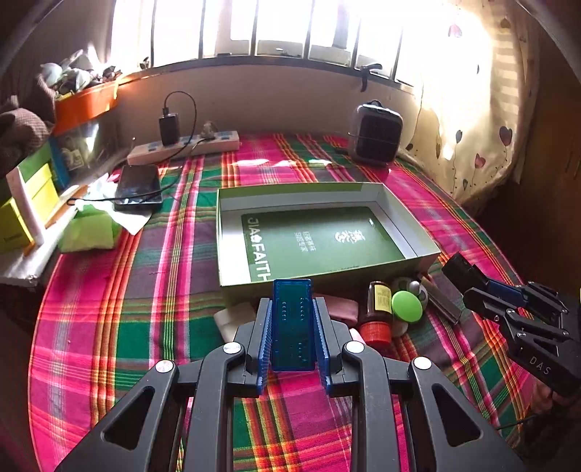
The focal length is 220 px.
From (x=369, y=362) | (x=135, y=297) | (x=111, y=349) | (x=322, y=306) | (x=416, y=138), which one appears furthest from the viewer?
(x=416, y=138)

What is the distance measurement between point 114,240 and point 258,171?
257 millimetres

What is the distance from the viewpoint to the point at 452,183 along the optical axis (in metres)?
0.53

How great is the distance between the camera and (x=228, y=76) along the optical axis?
0.44m

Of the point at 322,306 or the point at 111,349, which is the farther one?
the point at 111,349

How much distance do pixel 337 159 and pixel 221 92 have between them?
0.36 meters

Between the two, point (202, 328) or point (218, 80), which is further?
point (218, 80)

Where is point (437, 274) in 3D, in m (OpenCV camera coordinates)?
(0.192, 0.036, 0.244)

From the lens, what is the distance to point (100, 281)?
186mm

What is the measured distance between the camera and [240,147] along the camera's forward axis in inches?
18.10

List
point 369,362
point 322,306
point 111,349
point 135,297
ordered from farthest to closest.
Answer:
point 135,297, point 111,349, point 322,306, point 369,362

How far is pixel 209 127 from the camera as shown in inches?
16.96

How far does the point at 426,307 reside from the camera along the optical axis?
0.21 m

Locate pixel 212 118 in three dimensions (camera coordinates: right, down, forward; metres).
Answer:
(-0.211, -0.349, 0.513)

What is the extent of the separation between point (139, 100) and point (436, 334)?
78.9cm

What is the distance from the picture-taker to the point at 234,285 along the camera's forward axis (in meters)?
0.17

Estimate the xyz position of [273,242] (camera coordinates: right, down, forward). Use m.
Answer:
(-0.019, -0.005, 0.252)

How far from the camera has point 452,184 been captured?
532 mm

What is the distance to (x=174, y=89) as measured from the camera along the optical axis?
429mm

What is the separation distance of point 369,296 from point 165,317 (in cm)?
18.5

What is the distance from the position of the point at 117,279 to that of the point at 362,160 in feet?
1.62

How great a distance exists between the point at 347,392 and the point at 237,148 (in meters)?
0.48
